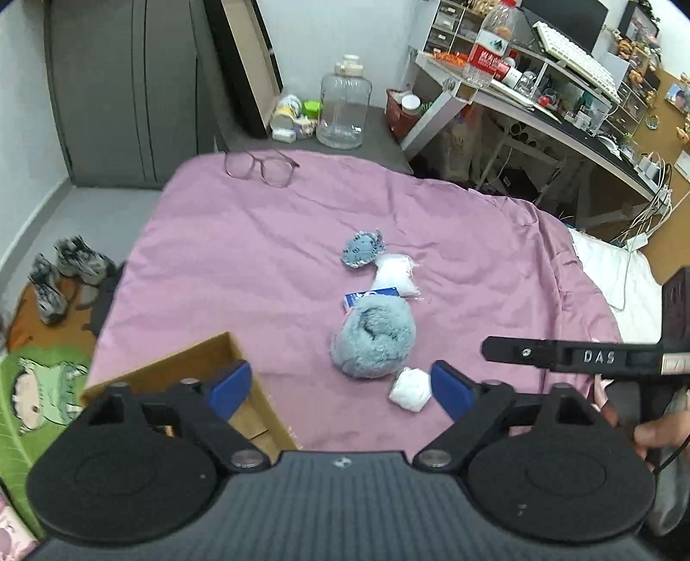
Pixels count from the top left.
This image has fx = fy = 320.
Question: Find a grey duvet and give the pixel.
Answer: Not found

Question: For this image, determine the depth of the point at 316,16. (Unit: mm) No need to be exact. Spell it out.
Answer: Seven hundred twenty-one millimetres

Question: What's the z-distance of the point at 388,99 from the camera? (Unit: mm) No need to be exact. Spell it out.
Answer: Eight hundred thirty-seven millimetres

